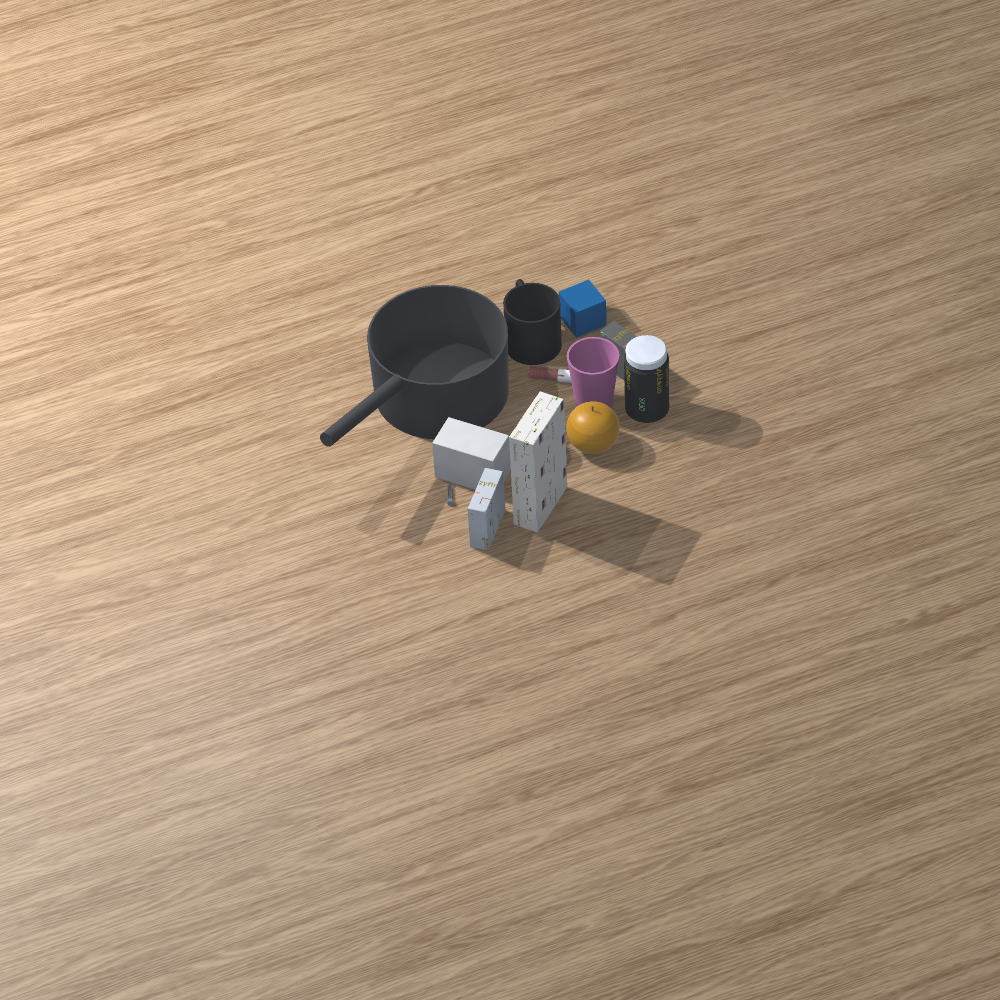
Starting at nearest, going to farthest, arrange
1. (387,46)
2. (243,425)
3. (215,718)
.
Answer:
1. (215,718)
2. (243,425)
3. (387,46)

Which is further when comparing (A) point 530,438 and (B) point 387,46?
(B) point 387,46

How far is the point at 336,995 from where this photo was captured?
4.322m

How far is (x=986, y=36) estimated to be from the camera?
18.030 feet

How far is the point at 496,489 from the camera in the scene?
478.2cm

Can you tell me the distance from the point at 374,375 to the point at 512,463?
30.6 centimetres

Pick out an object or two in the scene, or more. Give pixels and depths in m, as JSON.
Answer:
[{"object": "mug", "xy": [533, 323], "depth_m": 4.983}, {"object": "box", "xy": [538, 461], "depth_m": 4.735}]

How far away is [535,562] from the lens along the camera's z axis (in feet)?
15.716

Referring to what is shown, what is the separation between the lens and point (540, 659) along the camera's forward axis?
15.332 ft

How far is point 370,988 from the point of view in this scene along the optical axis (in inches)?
170.36

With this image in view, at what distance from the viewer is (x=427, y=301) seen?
5.018 meters

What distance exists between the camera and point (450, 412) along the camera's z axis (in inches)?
193.42

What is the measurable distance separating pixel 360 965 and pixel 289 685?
467 millimetres

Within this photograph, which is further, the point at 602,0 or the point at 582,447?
the point at 602,0

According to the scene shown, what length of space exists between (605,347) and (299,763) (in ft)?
2.591

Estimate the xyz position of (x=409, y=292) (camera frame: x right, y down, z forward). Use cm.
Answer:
(-13.0, -29.8, 499.5)

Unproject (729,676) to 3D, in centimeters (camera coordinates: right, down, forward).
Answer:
(30.6, 23.5, 464.1)

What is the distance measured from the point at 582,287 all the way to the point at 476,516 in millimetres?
483
